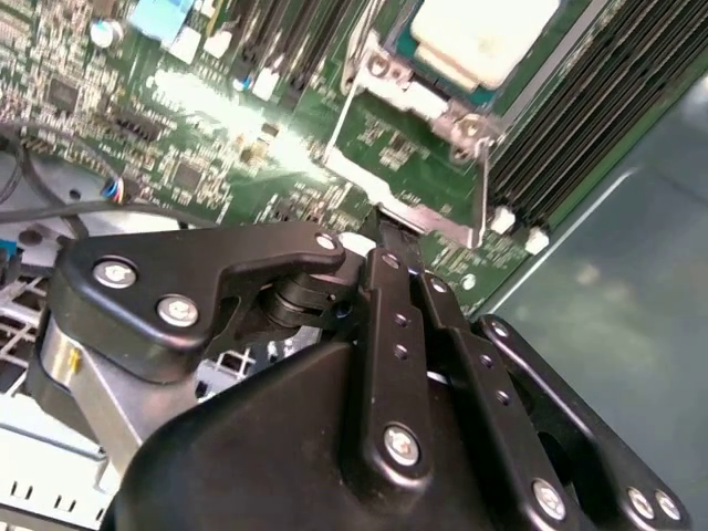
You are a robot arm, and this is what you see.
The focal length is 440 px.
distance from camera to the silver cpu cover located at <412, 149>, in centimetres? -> Around 19.3 cm
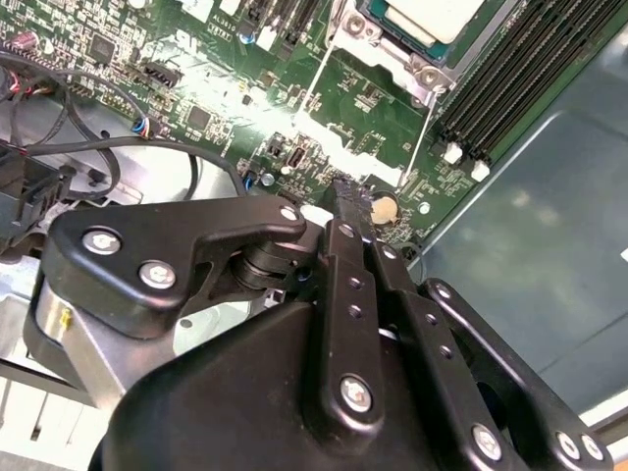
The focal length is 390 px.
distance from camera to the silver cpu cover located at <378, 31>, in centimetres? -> Around 19.1 cm
